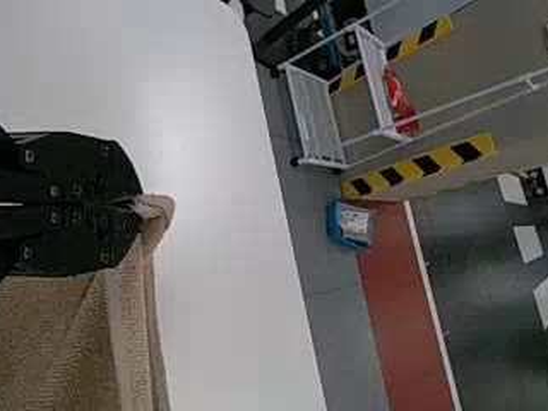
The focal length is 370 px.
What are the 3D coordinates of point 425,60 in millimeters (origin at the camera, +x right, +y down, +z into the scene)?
(756, -724, 1858)

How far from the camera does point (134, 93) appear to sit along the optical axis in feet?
1.118

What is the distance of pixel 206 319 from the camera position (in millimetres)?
336

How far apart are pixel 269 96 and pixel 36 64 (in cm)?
171.1

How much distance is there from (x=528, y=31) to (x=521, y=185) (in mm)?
6536

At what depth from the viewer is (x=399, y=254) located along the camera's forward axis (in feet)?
8.293

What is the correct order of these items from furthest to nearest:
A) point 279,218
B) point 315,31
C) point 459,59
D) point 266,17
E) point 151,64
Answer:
1. point 315,31
2. point 266,17
3. point 459,59
4. point 279,218
5. point 151,64

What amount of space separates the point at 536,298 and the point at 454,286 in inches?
124.51

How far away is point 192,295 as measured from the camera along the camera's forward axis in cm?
33.2

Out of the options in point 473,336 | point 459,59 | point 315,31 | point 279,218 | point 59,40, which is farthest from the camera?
point 473,336

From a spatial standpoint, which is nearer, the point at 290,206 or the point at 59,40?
the point at 59,40

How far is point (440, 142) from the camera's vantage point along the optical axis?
5.895 ft

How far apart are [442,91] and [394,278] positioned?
1.177m

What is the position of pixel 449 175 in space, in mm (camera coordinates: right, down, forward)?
(950, -163, 2026)

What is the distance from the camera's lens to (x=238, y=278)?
0.376 m

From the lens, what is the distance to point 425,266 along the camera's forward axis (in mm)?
2789

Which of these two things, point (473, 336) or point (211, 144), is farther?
point (473, 336)

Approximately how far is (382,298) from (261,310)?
1.979 metres

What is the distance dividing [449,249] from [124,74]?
3423mm

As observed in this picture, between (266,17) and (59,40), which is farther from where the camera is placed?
(266,17)

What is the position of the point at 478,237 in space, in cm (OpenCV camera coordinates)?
(221.8, 34.5, 405.8)

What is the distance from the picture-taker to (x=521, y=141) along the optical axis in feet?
5.248

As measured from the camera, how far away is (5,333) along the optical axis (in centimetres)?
22.0
